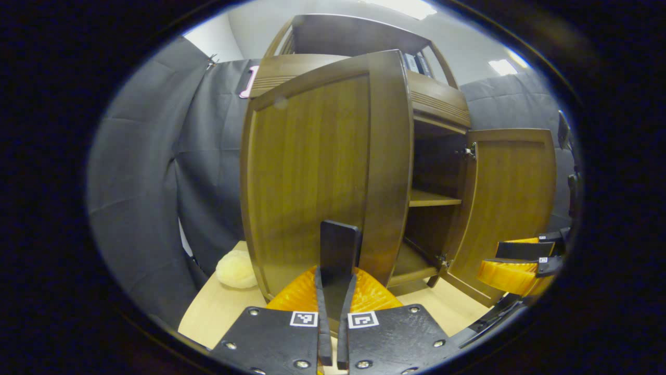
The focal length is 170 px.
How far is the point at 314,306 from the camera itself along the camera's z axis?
0.224 ft

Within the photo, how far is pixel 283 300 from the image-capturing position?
7.1 centimetres

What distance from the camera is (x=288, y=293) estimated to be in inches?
3.10

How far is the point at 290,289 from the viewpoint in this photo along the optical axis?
84 mm

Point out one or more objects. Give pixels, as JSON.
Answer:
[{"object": "dark upright door handle", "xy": [339, 250]}, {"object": "grey curtain", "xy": [140, 172]}]

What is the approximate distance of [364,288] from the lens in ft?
0.274

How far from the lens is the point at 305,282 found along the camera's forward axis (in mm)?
94

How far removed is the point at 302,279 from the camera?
97mm
